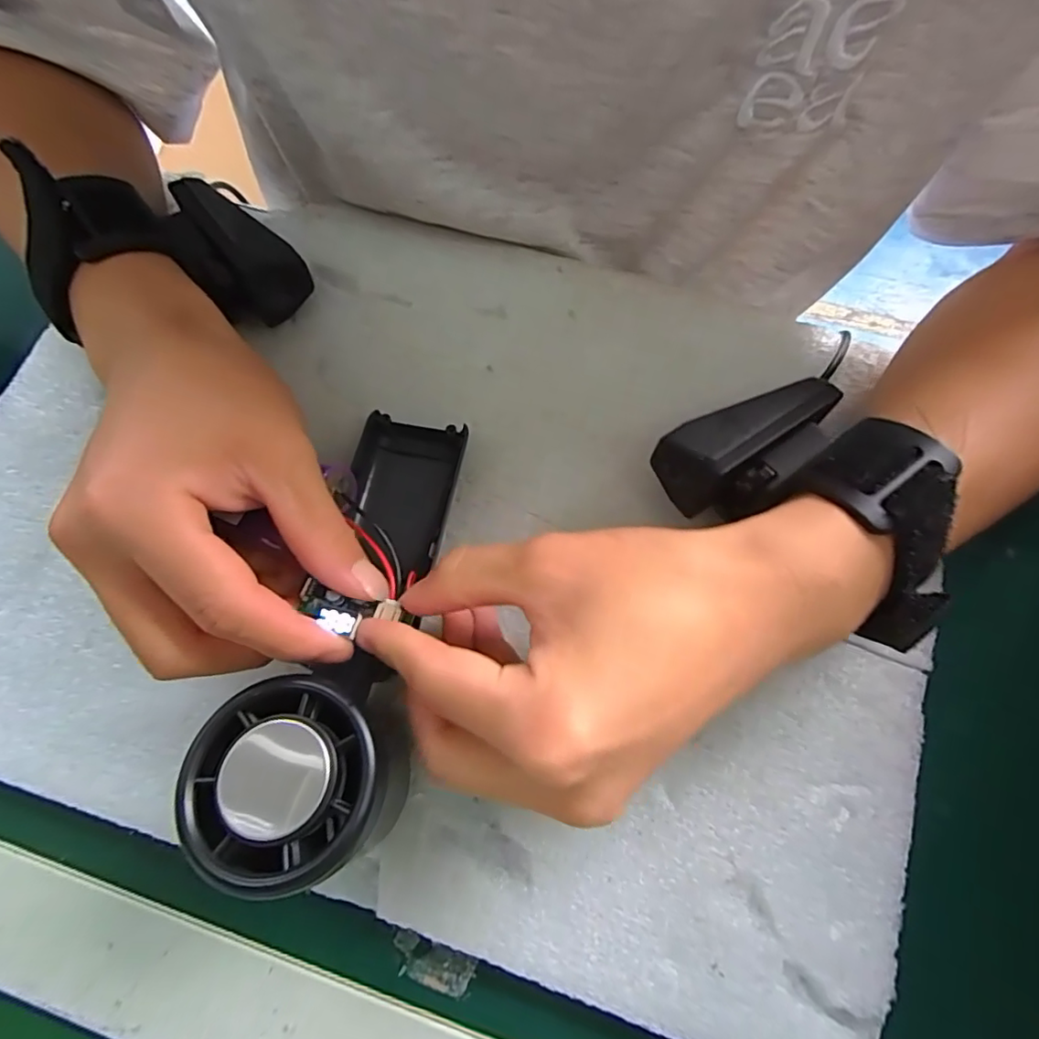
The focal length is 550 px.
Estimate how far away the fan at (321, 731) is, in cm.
18.5
